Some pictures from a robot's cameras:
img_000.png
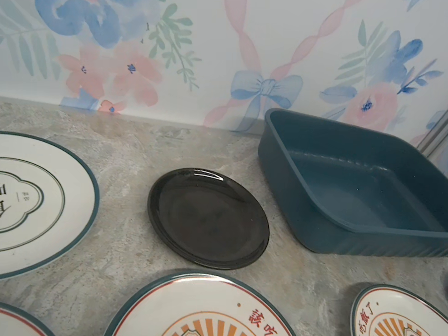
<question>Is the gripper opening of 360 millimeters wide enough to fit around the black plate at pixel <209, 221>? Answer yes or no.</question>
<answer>Yes</answer>
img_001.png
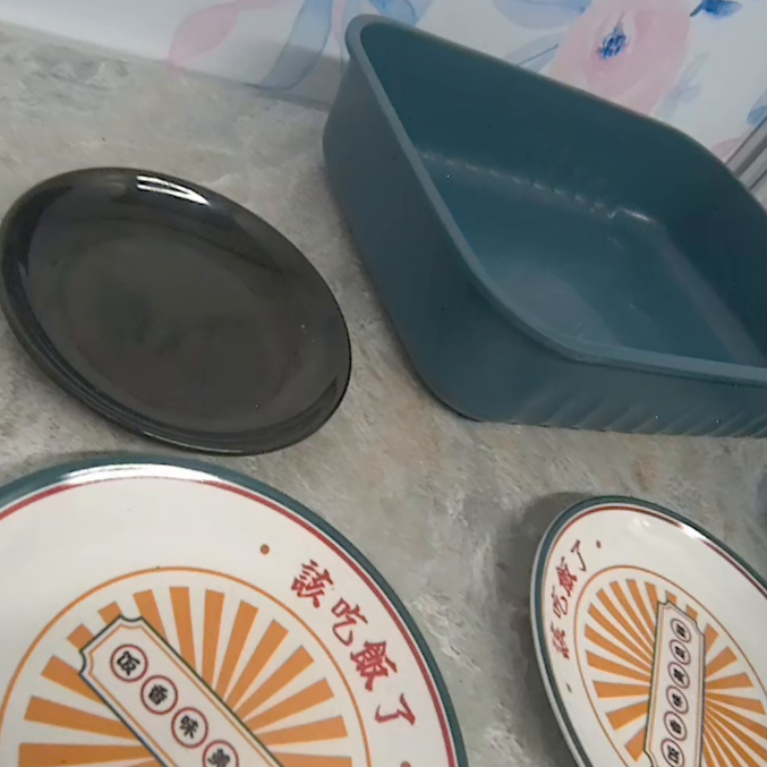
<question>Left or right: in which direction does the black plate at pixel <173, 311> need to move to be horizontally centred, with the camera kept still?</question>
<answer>Right</answer>
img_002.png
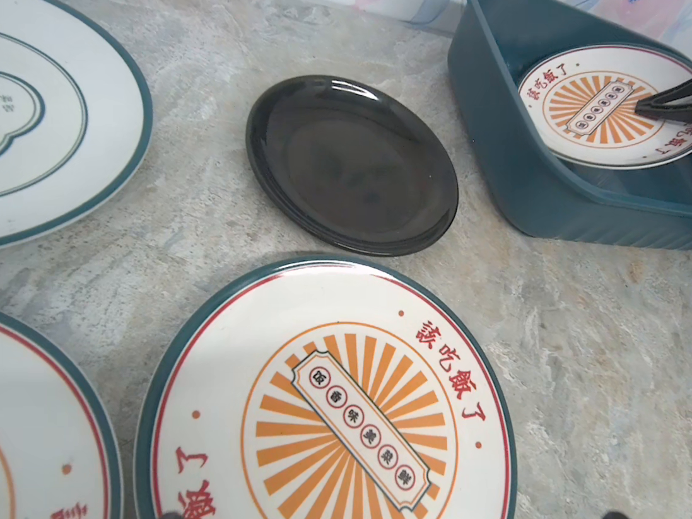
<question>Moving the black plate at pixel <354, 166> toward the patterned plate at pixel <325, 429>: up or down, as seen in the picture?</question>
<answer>Down</answer>
